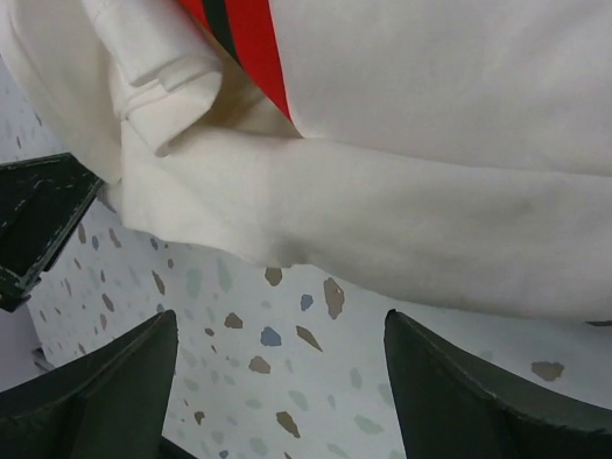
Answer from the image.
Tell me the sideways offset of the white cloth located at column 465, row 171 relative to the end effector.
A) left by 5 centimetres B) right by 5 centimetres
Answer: B
